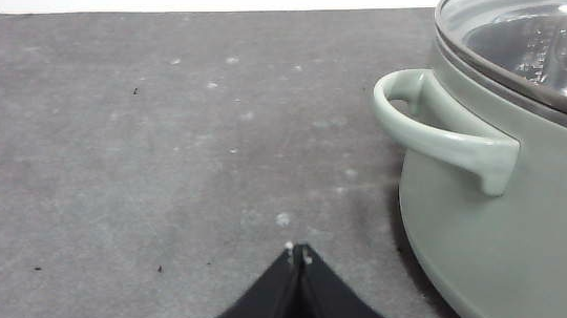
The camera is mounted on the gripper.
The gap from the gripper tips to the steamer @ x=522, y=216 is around 4.0in.
